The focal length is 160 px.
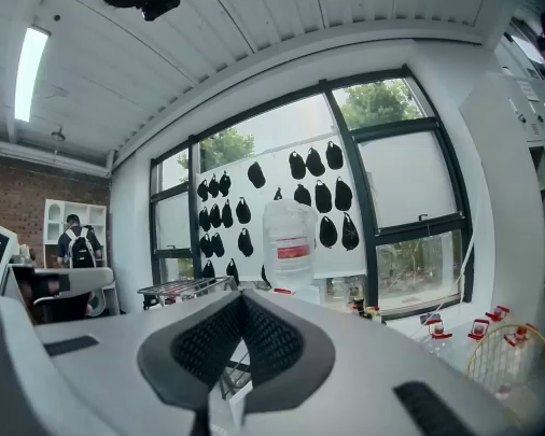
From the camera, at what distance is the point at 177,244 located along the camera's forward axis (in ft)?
5.86

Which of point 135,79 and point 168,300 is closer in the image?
point 135,79

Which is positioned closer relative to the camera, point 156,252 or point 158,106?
point 158,106

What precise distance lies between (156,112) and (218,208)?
1.51 metres

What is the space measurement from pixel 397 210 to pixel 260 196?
1155 mm

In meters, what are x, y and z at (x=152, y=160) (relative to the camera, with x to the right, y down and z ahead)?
(-1.836, -0.893, 2.023)

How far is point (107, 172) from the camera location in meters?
1.82

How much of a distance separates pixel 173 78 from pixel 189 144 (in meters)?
0.81

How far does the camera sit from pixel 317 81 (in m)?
1.28

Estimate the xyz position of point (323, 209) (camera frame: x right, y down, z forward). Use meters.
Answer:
(0.422, -0.069, 1.334)

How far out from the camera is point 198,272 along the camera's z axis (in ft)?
5.30

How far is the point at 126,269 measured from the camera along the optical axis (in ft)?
5.75

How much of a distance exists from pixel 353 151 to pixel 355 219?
0.53 m

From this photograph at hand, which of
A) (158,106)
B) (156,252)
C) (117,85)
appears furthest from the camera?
(156,252)

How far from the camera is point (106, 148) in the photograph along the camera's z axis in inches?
67.16

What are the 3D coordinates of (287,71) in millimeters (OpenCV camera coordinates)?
(172, -1280, 1147)

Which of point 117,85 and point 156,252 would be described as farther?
point 156,252

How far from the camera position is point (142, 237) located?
5.914 ft

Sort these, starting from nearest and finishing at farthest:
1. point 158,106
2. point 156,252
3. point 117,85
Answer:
point 117,85, point 158,106, point 156,252

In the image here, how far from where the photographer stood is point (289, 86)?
1.32 m

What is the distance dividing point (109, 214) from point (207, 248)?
2.16 meters

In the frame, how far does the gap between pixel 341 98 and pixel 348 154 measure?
616 millimetres

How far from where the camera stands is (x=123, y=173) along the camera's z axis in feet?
6.34
